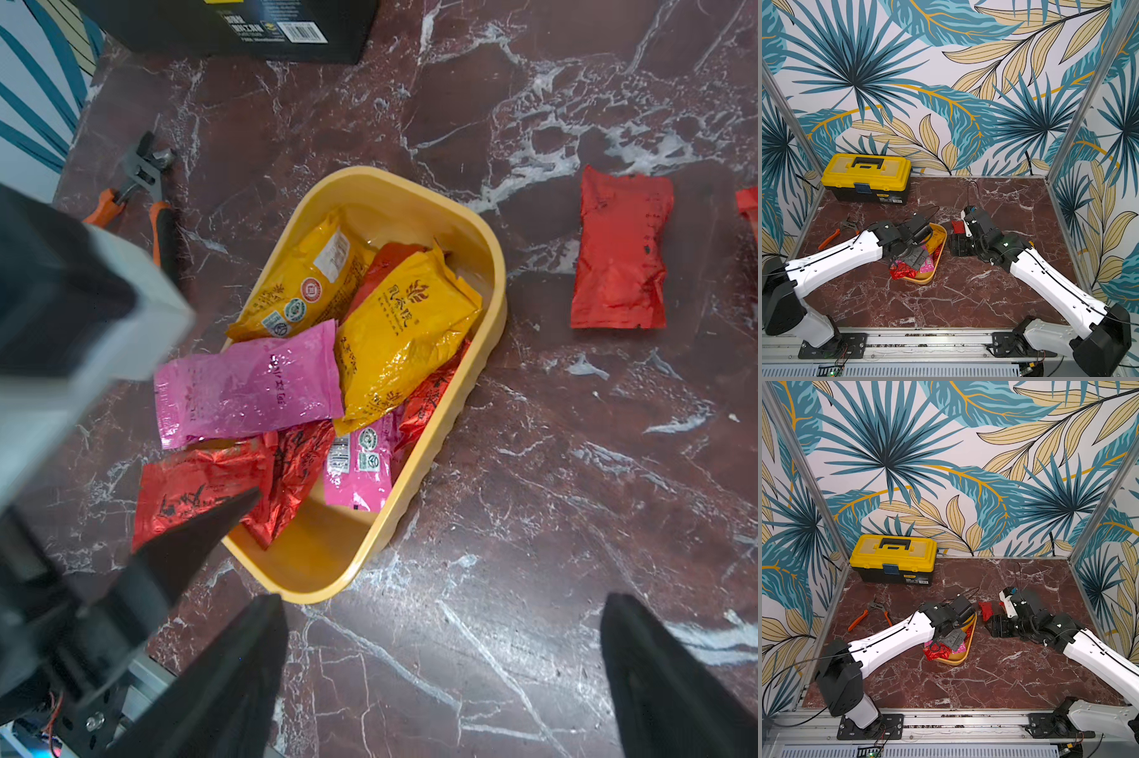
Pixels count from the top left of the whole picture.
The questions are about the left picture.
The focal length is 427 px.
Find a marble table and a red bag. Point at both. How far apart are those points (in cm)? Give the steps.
Marble table: at (697, 491), depth ≈ 24.5 cm
Red bag: at (618, 257), depth ≈ 25.0 cm
Gap in the image plane ≈ 13.4 cm
Depth gap = 25.0 - 24.5 = 0.5 cm
Distance = √(gap in the image plane² + depth gap²) = √(13.4² + 0.5²) = 13.4 cm
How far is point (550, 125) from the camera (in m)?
0.311
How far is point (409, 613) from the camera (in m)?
0.293
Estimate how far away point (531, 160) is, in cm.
31.2
